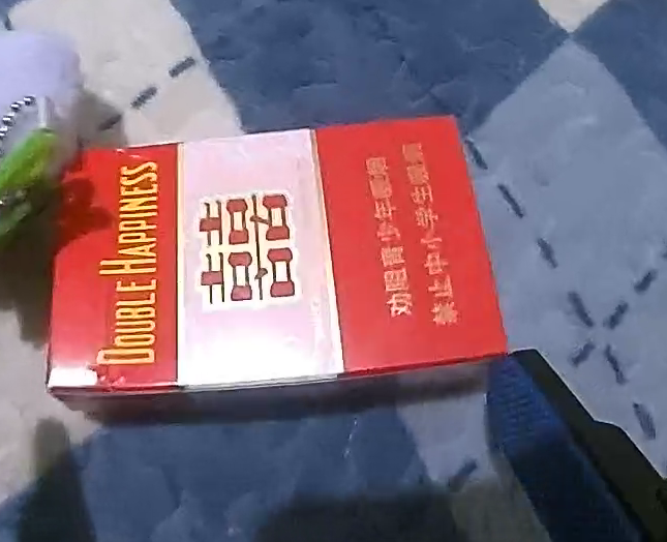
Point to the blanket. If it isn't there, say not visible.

<322, 4>

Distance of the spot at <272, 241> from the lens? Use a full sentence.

The z-distance from the camera to the spot at <272, 241> is 14.0 centimeters.

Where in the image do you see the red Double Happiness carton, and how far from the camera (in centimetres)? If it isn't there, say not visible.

<277, 258>, 13.9 centimeters

